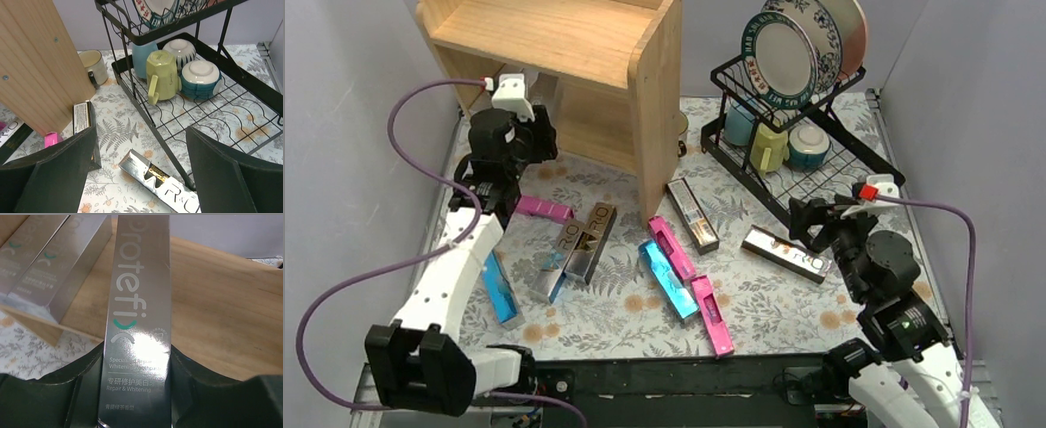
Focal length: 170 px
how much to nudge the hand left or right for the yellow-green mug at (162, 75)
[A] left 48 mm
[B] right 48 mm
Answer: B
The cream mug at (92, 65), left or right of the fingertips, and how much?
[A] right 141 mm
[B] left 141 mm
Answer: B
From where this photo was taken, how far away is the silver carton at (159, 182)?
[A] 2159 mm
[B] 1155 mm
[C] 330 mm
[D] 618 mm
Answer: C
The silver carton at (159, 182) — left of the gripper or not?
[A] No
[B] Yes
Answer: A
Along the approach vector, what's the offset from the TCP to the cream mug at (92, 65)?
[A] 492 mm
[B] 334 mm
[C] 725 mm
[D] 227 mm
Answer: B
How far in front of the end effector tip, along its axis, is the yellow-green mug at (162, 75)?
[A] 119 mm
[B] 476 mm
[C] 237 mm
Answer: C
